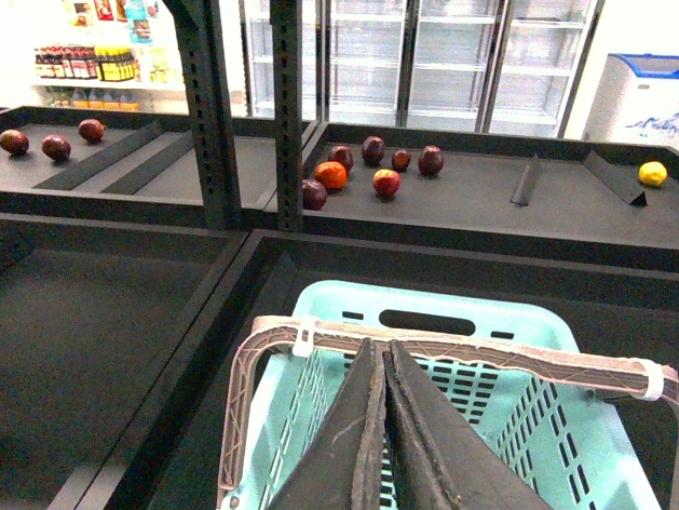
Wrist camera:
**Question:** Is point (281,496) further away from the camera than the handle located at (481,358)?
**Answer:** No

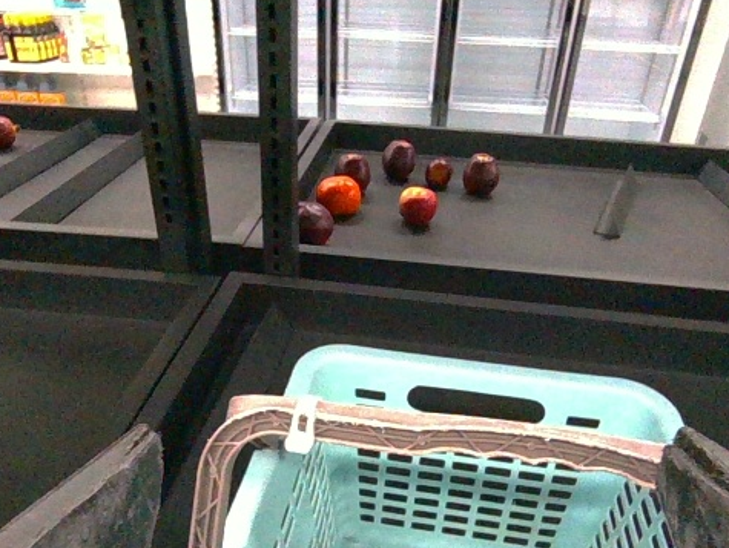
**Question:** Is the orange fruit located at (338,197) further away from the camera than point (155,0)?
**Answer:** Yes

